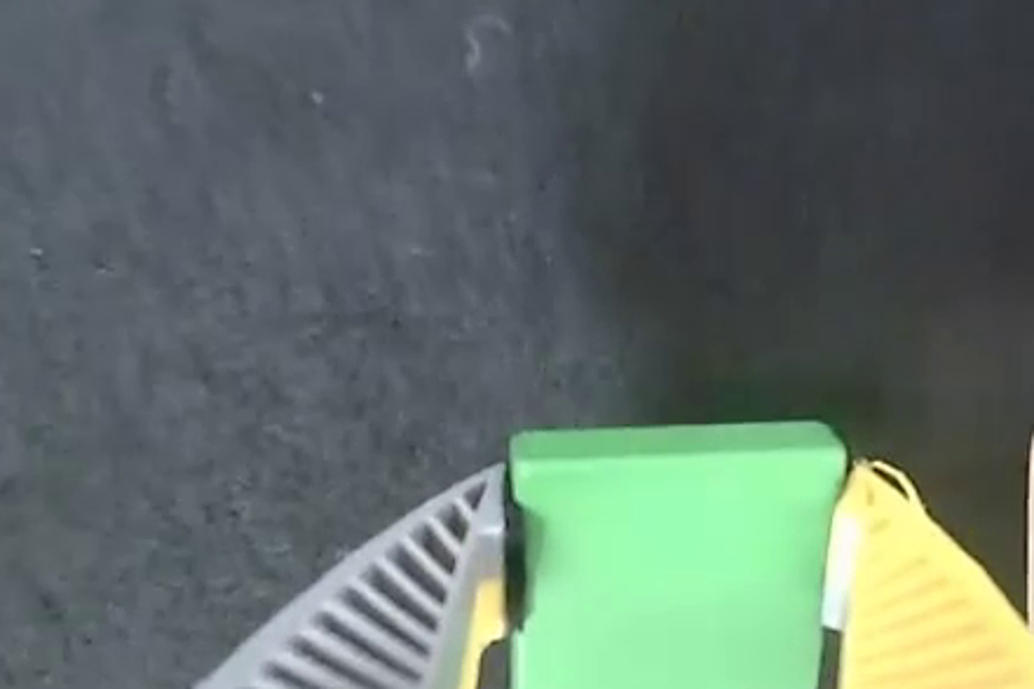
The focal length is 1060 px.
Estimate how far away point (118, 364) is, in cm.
14.1
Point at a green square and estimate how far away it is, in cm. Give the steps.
Position in the image: (674, 580)
Opposite edges: (525, 581), (825, 578)
Span in pixels = sqrt((825 - 525)**2 + (581 - 578)**2) = 300 px
Physical span ~ 3.6 cm
Distance = focal length * physical span / span in pixels = 1060 * 3.6 / 300 = 12.7 cm
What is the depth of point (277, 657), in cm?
9.4
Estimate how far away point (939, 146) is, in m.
0.127
